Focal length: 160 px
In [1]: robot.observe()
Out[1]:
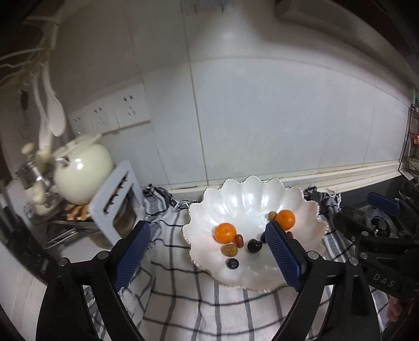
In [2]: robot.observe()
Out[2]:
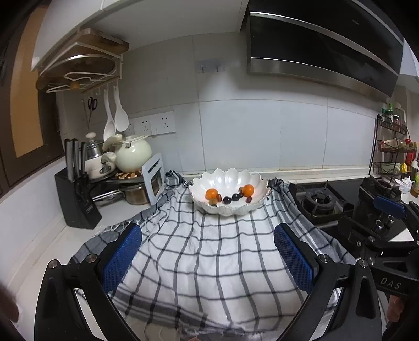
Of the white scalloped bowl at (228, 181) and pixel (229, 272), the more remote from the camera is the white scalloped bowl at (228, 181).
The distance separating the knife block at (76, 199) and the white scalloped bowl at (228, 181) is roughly 0.59 m.
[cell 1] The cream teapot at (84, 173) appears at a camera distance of 0.25 m.
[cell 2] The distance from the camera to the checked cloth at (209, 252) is 0.38 m.
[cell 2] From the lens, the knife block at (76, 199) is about 0.40 m away.
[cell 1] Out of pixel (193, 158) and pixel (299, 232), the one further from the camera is pixel (193, 158).
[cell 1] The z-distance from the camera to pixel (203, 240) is 0.30 m.
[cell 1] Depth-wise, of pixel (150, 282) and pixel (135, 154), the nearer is pixel (150, 282).
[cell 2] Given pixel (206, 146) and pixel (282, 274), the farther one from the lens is pixel (206, 146).
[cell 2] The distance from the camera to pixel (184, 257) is 0.37 m.
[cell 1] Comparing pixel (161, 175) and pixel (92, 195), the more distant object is pixel (161, 175).
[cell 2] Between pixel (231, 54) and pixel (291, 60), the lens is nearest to pixel (291, 60).
